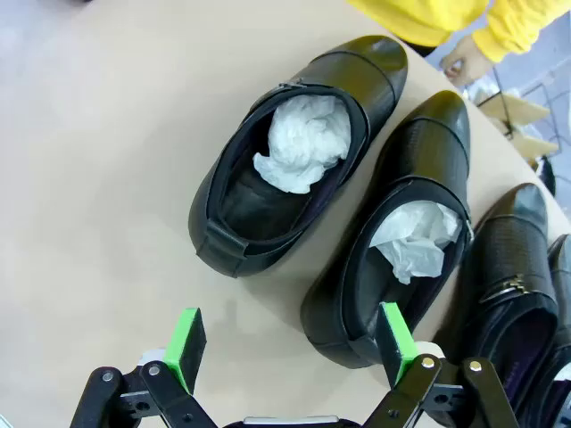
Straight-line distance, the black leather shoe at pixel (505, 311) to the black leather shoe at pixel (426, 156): 14 cm.
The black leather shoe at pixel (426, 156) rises 9 cm from the table.
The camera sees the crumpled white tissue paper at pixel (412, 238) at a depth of 21 cm.
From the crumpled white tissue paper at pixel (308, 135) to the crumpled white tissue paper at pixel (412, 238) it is 10 cm.
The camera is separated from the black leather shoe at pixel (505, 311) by 20 cm.
